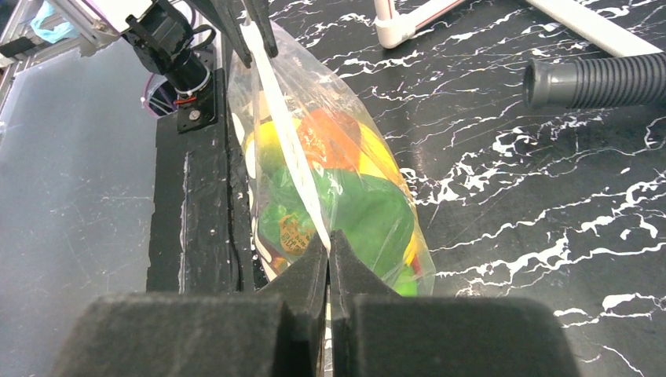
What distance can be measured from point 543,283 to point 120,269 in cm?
50.7

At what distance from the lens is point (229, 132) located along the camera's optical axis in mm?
537

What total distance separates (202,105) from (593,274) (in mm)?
565

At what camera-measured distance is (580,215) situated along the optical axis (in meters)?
0.333

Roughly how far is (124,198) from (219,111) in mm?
198

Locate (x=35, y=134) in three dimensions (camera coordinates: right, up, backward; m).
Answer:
(-0.594, 0.114, -0.672)

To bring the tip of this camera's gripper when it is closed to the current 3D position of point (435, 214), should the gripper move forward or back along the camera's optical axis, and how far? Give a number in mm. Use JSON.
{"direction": "forward", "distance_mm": 225}

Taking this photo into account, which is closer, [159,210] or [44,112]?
[159,210]

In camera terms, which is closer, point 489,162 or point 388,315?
point 388,315

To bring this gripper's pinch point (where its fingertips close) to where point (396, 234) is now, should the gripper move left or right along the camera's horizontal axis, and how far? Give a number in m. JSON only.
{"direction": "right", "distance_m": 0.036}

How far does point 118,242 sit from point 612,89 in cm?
61.2

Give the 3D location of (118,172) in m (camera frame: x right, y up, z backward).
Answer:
(-0.350, 0.032, -0.550)

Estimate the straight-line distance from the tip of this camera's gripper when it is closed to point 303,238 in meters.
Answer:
0.015

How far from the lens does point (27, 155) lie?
2.119 ft

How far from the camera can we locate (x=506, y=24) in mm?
466

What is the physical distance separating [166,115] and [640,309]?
0.663m

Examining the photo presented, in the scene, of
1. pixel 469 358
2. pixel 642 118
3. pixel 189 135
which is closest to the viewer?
pixel 469 358

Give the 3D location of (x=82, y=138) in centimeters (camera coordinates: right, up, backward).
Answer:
(-46.3, 9.8, -62.0)

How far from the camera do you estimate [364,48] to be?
522mm

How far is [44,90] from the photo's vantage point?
74.2cm

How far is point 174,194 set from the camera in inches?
19.41

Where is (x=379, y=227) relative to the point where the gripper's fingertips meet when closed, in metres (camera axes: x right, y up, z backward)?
(0.026, 0.001, -0.029)

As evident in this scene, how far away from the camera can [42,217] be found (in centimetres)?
55.3

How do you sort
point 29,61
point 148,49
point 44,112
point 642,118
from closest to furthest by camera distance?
point 642,118, point 148,49, point 44,112, point 29,61

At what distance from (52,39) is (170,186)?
21.41 inches

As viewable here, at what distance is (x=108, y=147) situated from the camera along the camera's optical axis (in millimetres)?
586

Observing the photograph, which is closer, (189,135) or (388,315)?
(388,315)
